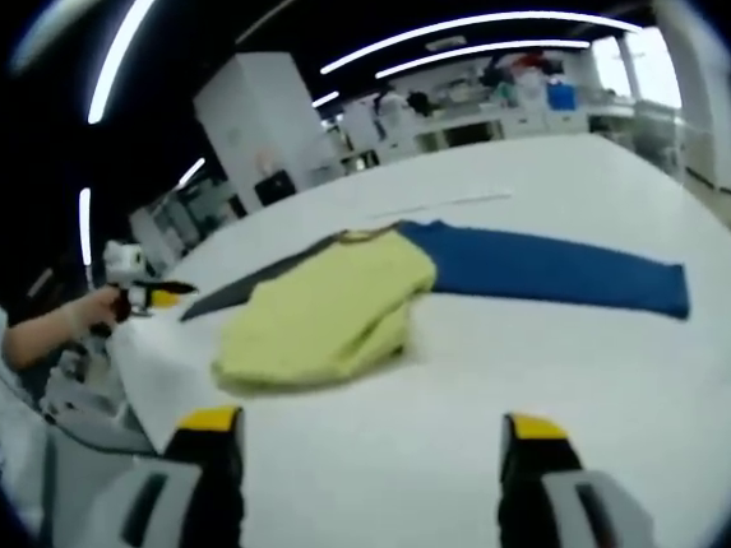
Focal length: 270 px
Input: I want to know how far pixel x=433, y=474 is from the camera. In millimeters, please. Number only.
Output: 138
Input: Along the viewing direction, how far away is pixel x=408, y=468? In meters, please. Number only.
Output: 0.148
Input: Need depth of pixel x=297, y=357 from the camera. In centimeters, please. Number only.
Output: 26.9
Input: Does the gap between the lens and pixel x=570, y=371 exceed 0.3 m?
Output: no
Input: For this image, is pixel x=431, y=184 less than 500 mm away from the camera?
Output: no
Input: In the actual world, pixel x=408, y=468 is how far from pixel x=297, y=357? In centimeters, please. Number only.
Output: 16.5
